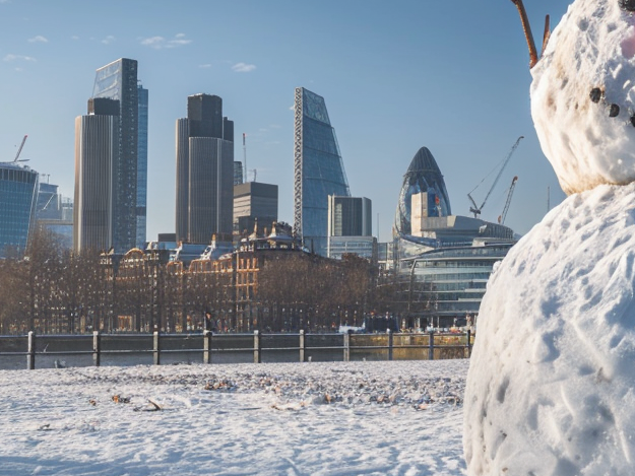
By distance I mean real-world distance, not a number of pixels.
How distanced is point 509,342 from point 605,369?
429 millimetres

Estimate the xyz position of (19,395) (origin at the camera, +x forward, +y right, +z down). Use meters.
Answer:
(13.14, -4.62, 2.52)

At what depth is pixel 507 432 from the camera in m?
2.76

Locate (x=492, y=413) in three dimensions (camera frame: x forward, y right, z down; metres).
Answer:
(2.86, 0.65, 0.65)

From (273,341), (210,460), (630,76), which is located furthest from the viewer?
(273,341)

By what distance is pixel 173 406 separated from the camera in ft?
36.7

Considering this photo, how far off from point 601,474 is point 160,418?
7.95 m

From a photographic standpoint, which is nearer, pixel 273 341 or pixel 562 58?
pixel 562 58

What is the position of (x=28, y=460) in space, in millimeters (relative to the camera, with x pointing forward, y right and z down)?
(7143, -2456, 1936)

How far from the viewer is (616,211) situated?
115 inches

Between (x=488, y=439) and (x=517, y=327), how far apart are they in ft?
1.45

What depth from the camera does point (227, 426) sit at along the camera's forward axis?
9.00m

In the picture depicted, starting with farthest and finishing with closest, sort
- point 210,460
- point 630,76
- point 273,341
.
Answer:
point 273,341, point 210,460, point 630,76

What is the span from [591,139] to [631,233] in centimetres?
48

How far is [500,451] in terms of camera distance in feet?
9.18

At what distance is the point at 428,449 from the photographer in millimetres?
7255

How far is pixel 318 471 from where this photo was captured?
6.37m

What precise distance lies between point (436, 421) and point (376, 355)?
75.6 ft

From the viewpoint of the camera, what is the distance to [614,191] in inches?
119

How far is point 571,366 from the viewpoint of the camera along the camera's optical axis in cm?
259

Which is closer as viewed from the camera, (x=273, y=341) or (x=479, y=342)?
(x=479, y=342)

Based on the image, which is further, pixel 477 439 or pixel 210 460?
pixel 210 460

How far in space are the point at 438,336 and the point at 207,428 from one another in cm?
2115
